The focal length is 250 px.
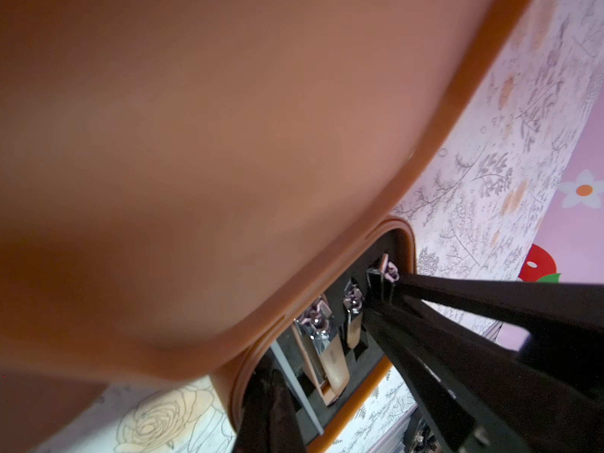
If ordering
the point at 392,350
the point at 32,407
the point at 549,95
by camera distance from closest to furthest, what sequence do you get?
the point at 32,407 < the point at 392,350 < the point at 549,95

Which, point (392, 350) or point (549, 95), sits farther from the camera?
point (549, 95)

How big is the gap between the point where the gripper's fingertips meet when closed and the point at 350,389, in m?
0.064

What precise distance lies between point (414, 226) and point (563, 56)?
0.223 m

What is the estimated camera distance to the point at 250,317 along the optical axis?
88mm

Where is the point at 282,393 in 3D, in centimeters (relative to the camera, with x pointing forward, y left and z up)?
(7.6, 0.6, -4.8)

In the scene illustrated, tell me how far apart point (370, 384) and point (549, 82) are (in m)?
0.282

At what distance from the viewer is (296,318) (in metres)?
0.095

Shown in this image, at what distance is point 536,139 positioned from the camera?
282 mm

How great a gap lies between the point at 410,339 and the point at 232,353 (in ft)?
0.239

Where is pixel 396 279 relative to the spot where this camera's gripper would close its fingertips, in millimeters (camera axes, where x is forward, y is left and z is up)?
(38, -57, 28)

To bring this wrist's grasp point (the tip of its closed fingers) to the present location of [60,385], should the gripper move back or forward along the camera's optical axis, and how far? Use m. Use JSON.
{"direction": "back", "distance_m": 0.038}

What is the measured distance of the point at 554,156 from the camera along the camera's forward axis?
0.364m

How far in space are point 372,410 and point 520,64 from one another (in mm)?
265

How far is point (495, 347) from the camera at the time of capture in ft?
0.350

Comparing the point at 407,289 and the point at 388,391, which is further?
the point at 388,391

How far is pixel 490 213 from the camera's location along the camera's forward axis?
263mm

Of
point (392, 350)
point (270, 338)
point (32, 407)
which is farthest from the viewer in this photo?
point (392, 350)

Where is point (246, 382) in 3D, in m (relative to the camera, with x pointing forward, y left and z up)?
(0.082, 0.019, -0.049)

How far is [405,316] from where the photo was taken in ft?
0.378

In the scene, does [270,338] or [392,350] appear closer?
[270,338]

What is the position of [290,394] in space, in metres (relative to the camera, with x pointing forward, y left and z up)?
(0.073, 0.004, -0.046)

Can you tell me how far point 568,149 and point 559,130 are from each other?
0.394 ft

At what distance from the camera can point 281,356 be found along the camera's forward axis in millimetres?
95

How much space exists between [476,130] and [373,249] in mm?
117

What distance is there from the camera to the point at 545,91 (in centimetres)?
25.0

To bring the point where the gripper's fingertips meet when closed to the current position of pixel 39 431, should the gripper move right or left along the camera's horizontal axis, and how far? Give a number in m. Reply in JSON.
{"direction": "left", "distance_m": 0.056}
